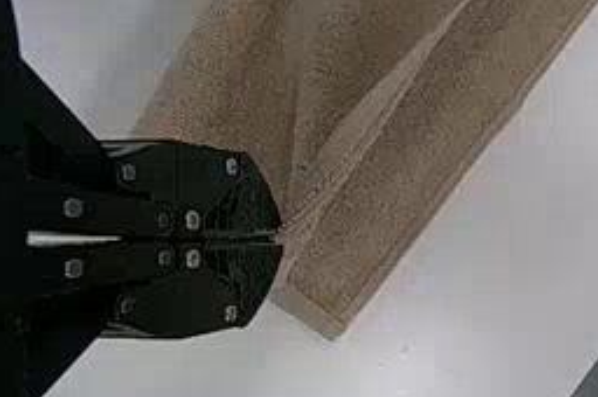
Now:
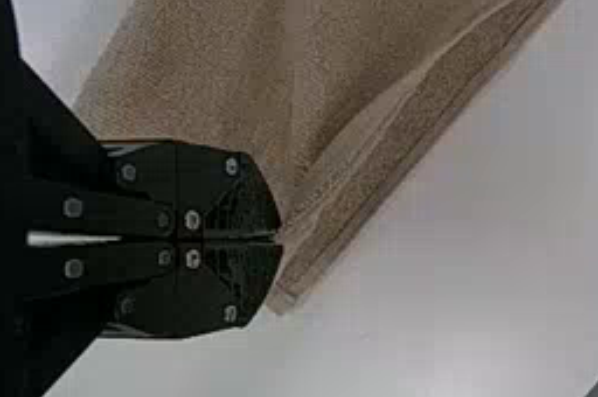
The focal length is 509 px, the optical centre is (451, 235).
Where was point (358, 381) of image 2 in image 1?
[395, 392]
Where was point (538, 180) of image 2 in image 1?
[541, 209]
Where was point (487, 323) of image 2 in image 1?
[500, 332]
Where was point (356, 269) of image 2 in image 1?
[393, 295]
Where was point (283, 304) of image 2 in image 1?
[332, 331]
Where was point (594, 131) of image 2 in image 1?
[584, 165]
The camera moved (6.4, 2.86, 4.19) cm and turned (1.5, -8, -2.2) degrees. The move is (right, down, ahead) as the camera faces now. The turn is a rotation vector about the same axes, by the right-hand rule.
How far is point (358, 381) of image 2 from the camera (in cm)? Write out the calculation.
Same point in image 1: (395, 392)
Lens distortion: small
Without the rotation = (395, 392) rotated by (-1.5, 8, 2.2) degrees = (460, 405)
Disparity in x = 460 - 358 = 102 px
Pixels from centre = 460 - 451 = 9 px
Depth = (focal length · move right - pixels from centre · move ahead) / disparity = (509 · 6.4 - 9 · 4.19) / 102 = (3257.6 - 37.71) / 102 = 3219.89 / 102 = 31.6 cm
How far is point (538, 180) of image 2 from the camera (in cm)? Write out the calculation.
Same point in image 1: (541, 209)
Lens distortion: small
Without the rotation = (541, 209) rotated by (-1.5, 8, 2.2) degrees = (617, 227)
Disparity in x = 617 - 538 = 79 px
Pixels from centre = 617 - 451 = 166 px
Depth = (focal length · move right - pixels from centre · move ahead) / disparity = (509 · 6.4 - 166 · 4.19) / 79 = (3257.6 - 695.54) / 79 = 2562.06 / 79 = 32.4 cm
